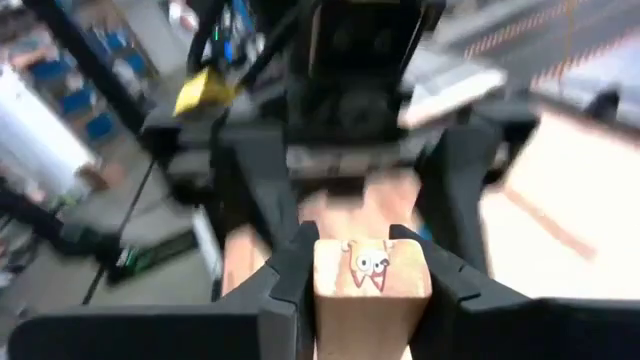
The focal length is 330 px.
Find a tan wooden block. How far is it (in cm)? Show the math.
Location: (372, 301)
Endpoints: (315, 298), (429, 298)
Span in pixels = 429 - 315 = 114 px
Actual span ≈ 2.4 cm
Distance = focal length × actual span / span in pixels = 330 × 2.4 / 114 = 6.9 cm
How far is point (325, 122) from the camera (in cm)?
15.2
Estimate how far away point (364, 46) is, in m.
0.142
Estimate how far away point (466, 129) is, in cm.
14.4
